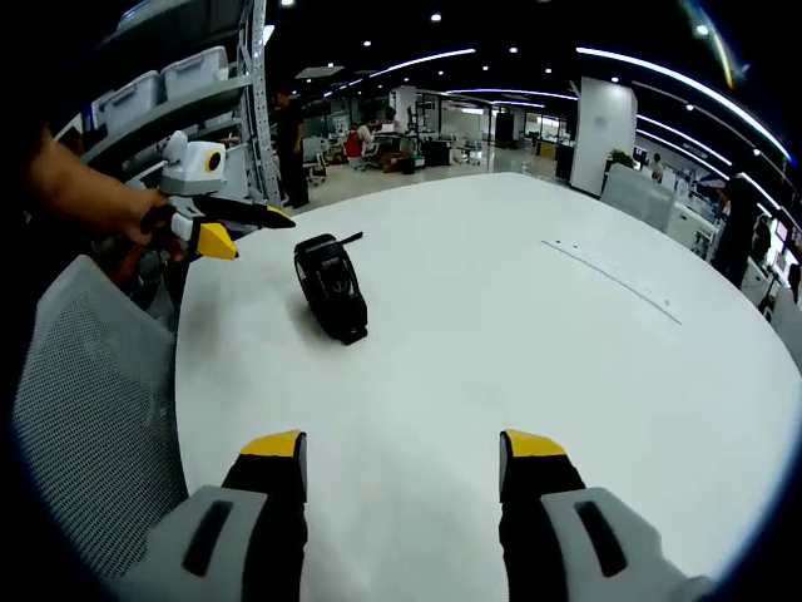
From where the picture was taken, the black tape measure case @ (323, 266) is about 22.3 cm away.
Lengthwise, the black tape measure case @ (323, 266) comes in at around 10.7 cm.
